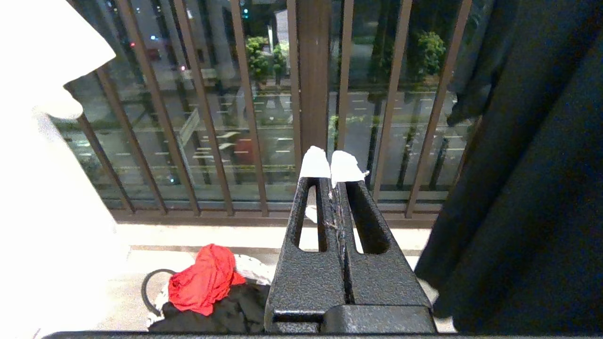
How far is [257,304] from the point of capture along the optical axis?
816 mm

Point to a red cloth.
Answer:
(203, 277)

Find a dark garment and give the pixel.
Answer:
(527, 188)

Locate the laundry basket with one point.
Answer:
(158,290)
